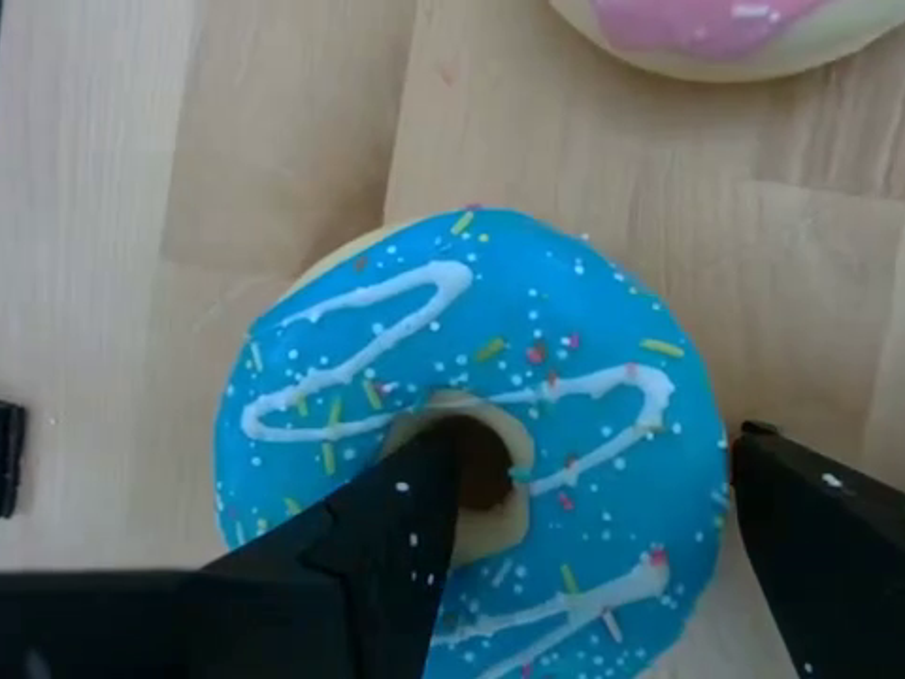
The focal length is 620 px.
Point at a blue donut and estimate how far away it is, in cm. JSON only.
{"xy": [553, 359], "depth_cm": 8.5}
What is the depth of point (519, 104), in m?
0.111
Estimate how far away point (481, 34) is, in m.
0.112
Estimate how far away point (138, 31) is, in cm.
12.1
